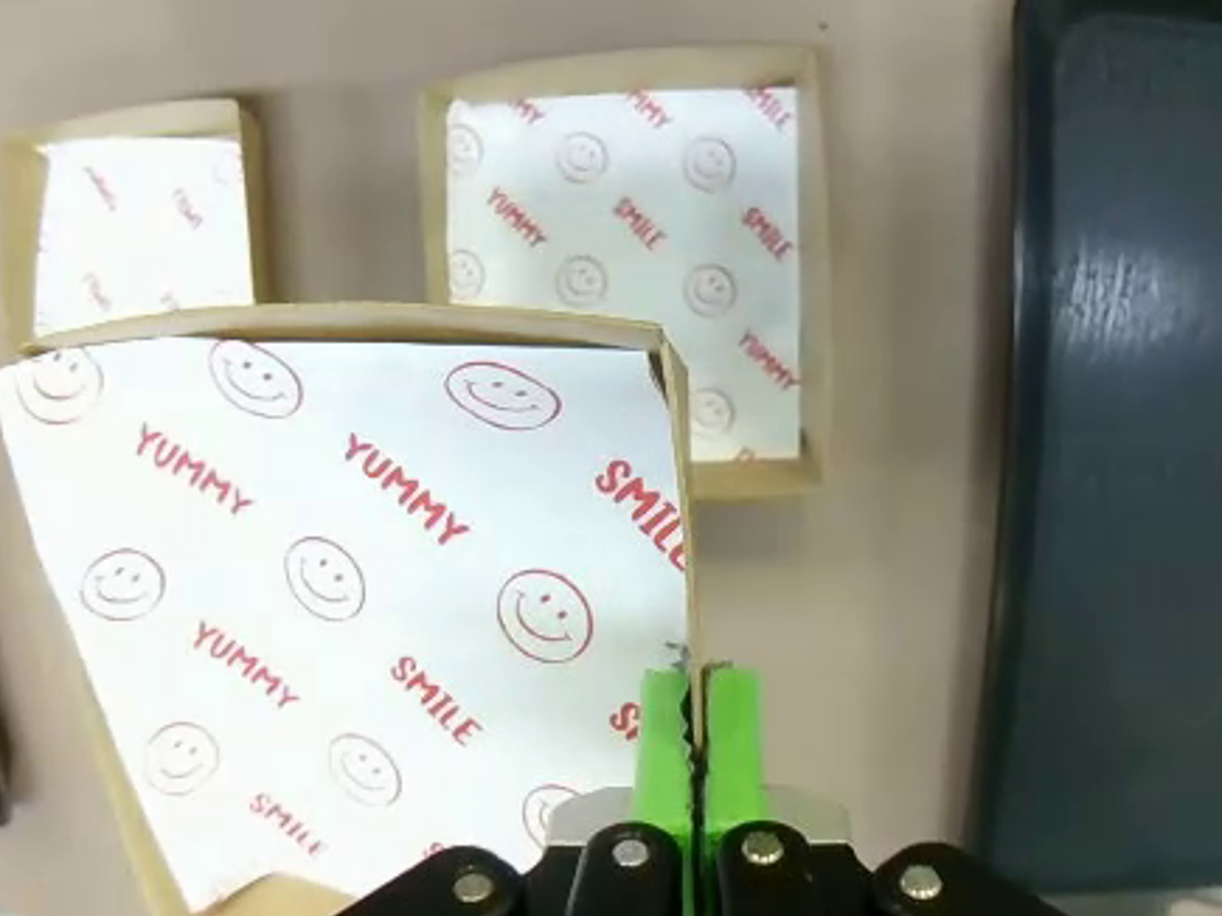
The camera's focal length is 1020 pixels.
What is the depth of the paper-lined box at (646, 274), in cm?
36.9
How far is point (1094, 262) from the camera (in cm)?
32.6
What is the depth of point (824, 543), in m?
0.371
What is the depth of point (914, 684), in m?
0.382
